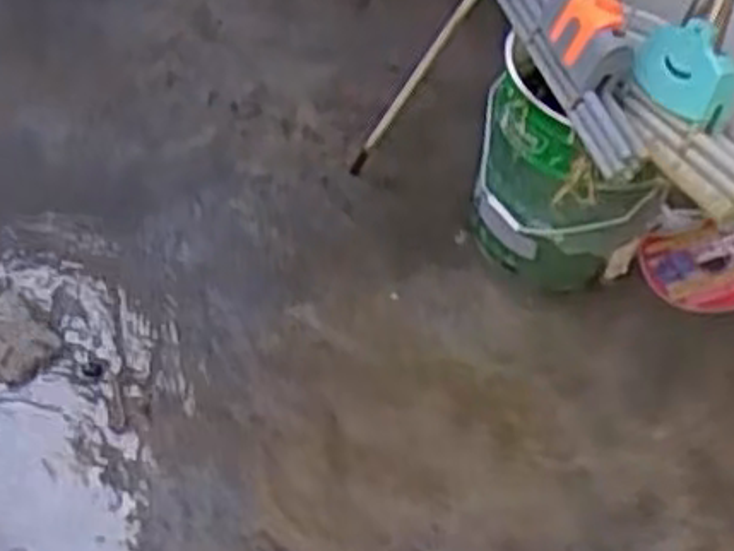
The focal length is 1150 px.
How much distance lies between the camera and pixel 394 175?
5.873 ft

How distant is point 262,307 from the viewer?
1628mm

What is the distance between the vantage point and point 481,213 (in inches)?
67.44

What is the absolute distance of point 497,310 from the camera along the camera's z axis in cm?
170.3

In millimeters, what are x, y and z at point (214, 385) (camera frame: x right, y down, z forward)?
(-205, 149, 1547)

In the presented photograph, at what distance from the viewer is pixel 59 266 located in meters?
1.608

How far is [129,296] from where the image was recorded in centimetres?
162.2

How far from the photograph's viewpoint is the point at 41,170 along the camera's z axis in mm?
1788

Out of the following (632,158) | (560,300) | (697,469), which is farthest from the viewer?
(560,300)

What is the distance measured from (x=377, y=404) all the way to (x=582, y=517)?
0.996 ft

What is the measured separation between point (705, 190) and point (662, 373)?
0.359 meters

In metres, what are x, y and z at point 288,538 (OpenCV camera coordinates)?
(-0.097, 0.322, 1.414)

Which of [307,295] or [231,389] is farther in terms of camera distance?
[307,295]

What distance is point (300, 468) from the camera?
1.499 meters

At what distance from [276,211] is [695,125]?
65.8 centimetres

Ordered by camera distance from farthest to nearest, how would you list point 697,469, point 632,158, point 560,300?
point 560,300, point 697,469, point 632,158

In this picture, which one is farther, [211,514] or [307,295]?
[307,295]

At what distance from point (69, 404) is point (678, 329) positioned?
0.866 meters

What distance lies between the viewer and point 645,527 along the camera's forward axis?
1492 millimetres

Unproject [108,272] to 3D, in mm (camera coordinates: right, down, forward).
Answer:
(-371, -4, 1645)

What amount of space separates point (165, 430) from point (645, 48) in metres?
0.772

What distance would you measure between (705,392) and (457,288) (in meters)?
0.382

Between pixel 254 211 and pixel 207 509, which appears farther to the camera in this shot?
pixel 254 211
